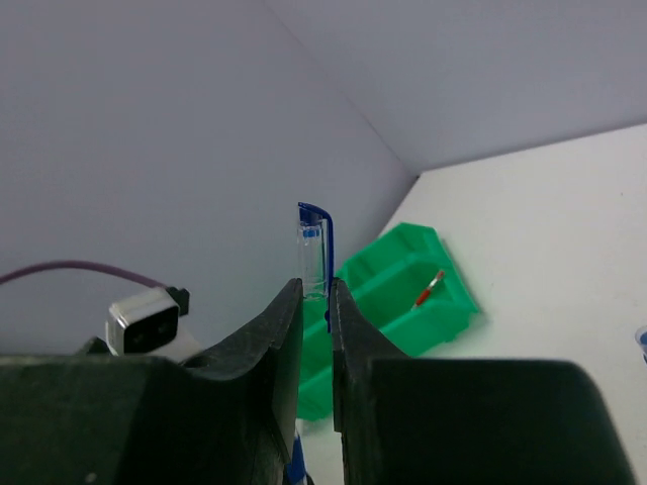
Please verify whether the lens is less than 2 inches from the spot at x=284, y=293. no
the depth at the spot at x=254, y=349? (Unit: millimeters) 83 millimeters
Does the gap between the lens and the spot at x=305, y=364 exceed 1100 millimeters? no
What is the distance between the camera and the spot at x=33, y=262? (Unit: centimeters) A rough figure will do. 64 centimeters
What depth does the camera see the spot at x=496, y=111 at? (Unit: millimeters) 730 millimeters
